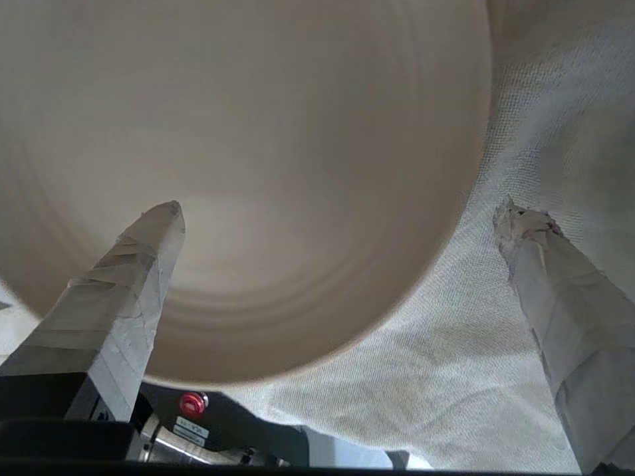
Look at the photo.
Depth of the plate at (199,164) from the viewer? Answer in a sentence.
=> The plate at (199,164) lies at roughly 15.0 cm from the camera.
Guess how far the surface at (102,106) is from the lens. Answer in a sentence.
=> In this image, the depth of the surface at (102,106) is roughly 15.2 cm.
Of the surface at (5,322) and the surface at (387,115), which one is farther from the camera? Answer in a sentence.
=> Between the surface at (387,115) and the surface at (5,322), the more distant from the lens is the surface at (5,322).
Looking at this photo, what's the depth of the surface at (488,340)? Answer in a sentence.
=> Looking through the camera, the surface at (488,340) is about 15.6 cm away.
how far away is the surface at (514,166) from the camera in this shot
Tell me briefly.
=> The camera depth at the surface at (514,166) is 12.4 cm.
